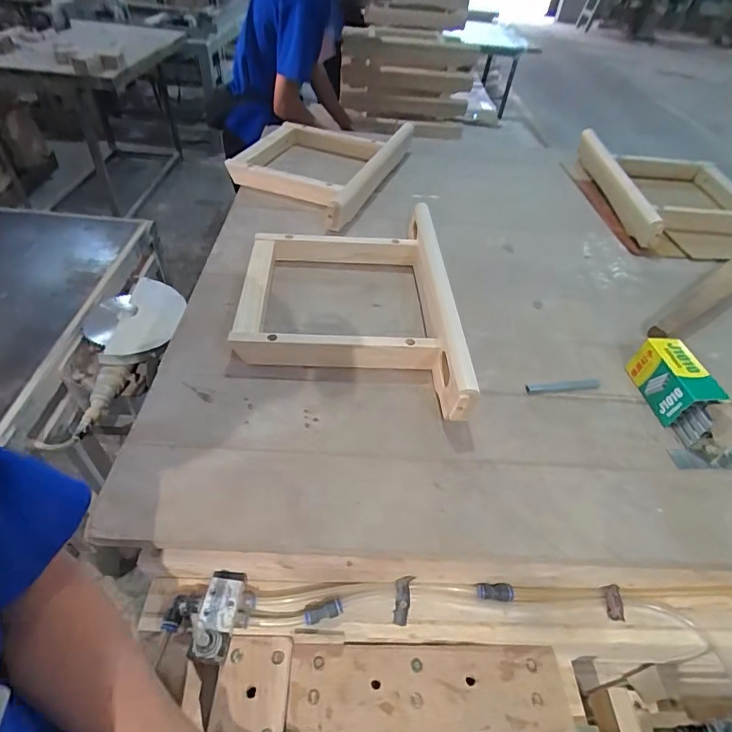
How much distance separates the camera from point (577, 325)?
0.77 meters

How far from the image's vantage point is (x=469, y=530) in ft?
1.61

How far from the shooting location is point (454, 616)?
0.50m

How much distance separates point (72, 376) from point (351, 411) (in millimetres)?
791

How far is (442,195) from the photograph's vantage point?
41.36 inches

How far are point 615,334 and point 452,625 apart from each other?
1.734 feet

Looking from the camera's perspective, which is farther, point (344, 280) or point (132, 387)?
point (132, 387)

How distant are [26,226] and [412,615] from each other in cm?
150.7

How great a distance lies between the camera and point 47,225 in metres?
1.33

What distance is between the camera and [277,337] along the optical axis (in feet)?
2.01

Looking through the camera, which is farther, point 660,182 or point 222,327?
point 660,182

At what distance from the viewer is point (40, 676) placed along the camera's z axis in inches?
13.33

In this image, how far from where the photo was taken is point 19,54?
2.03m

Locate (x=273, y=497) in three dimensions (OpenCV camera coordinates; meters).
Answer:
(-0.101, 0.144, 0.497)

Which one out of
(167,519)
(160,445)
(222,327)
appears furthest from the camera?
(222,327)

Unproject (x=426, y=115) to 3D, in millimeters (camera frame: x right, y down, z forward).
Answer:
(227, -947, 1713)

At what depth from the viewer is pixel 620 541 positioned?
1.632 feet

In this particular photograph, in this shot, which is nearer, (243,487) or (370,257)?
(243,487)

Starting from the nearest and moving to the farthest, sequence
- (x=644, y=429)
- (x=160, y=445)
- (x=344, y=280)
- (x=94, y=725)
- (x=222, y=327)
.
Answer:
(x=94, y=725) → (x=160, y=445) → (x=644, y=429) → (x=222, y=327) → (x=344, y=280)

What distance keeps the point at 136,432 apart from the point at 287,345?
0.21 m

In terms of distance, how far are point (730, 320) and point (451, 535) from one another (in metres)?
0.67

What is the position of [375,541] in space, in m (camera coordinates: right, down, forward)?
(0.010, 0.184, 0.475)

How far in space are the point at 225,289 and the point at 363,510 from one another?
443 millimetres
